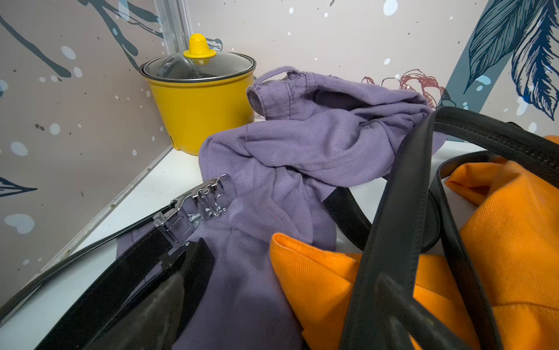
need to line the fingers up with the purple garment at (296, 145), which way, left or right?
Right.
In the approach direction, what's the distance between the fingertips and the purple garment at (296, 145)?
150 millimeters.
